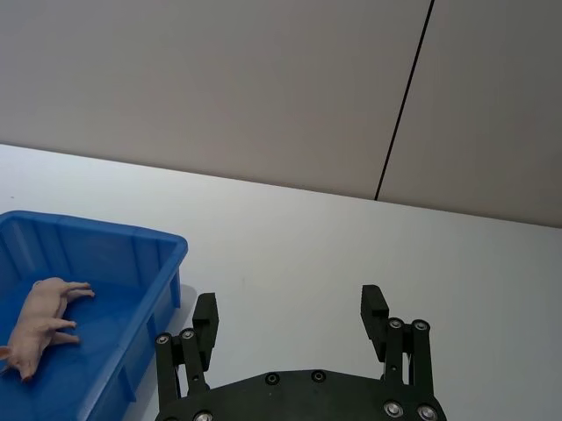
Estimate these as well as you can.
<question>How far off is point <152, 103> from whoever took this picture? I need it in centimeters.</question>
<answer>52.4cm</answer>
<question>How far off is point <453, 130> from whoever took this picture? I need it in centimeters.</question>
<answer>48.1cm</answer>
<question>How far off is point <207, 298> from whoever took this picture? I need it in centimeters.</question>
<answer>16.7cm</answer>
<question>How far off is point <421, 275> from whoever took this picture? I need it in centimeters.</question>
<answer>41.9cm</answer>
<question>How far off is point <198, 53> from whoever took this picture? I need it in centimeters.</question>
<answer>47.4cm</answer>
